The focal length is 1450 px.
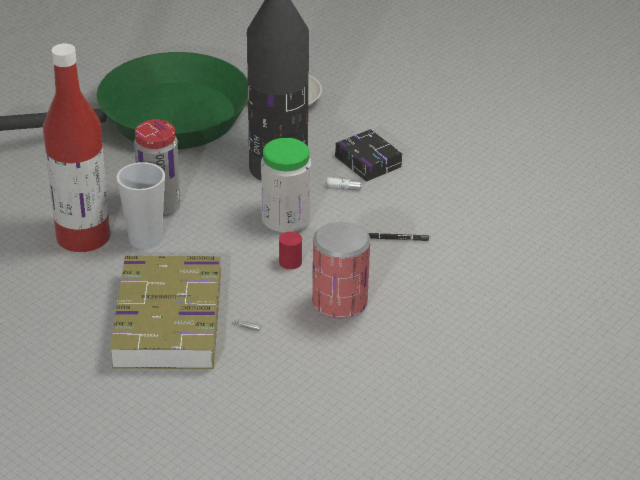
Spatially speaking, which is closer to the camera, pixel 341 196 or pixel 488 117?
pixel 341 196

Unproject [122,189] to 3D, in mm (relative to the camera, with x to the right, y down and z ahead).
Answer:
(-267, -68, 1964)

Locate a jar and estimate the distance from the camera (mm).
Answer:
[160,154], 2014 mm

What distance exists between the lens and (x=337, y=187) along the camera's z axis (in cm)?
214.2

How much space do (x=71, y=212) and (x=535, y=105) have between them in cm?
79.2

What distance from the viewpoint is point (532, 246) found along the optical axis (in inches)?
80.45

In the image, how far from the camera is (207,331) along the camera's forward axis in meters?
1.842

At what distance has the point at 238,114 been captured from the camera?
223.3cm

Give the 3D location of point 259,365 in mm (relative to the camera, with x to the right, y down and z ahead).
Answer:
(-77, 159, 1842)

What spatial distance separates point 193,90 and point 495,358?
76.0 cm

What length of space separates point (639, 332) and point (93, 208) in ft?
2.457

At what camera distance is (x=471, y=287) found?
197.0cm

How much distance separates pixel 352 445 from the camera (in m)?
1.734

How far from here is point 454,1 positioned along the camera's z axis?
2604 millimetres

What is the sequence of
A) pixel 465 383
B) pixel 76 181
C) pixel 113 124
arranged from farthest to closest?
pixel 113 124, pixel 76 181, pixel 465 383

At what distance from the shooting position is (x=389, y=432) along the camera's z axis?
5.746 ft

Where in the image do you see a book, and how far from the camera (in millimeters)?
[167, 313], 1868 millimeters

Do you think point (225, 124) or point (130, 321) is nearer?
point (130, 321)

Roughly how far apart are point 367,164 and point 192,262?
0.343 metres
